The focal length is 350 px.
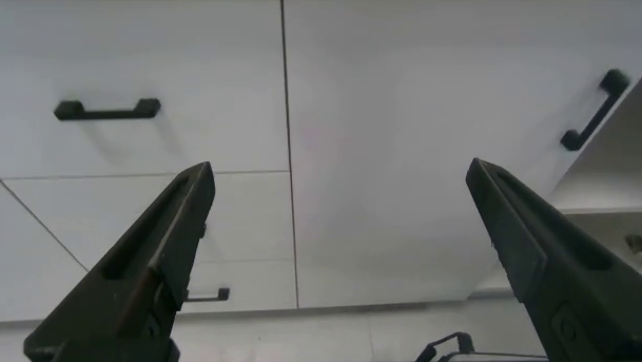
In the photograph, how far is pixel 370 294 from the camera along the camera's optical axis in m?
0.728

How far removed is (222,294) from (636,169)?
84.0 cm

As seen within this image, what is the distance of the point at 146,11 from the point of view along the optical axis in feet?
0.929

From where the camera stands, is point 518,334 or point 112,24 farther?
point 518,334

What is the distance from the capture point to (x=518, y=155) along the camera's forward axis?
1.479 feet

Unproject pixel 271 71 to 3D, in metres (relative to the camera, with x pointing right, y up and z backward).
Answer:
(-0.048, 0.106, -0.332)

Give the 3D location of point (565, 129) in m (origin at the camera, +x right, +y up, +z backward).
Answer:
(0.301, 0.064, -0.423)

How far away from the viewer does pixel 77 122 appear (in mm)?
368

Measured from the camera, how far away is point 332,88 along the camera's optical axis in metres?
0.351

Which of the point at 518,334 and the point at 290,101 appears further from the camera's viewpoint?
the point at 518,334

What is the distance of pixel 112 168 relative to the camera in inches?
16.43

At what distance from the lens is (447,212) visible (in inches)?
20.89

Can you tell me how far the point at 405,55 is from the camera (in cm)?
33.0

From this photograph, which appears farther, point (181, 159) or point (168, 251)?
point (181, 159)

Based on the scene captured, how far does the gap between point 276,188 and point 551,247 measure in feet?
1.299

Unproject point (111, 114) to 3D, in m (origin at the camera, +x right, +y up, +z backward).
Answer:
(-0.214, 0.068, -0.346)

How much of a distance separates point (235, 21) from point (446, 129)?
0.848ft

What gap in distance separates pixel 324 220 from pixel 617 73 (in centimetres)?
38.8

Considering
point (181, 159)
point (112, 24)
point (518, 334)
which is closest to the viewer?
point (112, 24)

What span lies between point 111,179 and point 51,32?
193 mm

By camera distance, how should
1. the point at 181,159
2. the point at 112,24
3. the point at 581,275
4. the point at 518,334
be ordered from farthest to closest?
the point at 518,334 > the point at 181,159 > the point at 112,24 > the point at 581,275

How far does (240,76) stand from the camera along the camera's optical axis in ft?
1.099

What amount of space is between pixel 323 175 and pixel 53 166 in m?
0.332
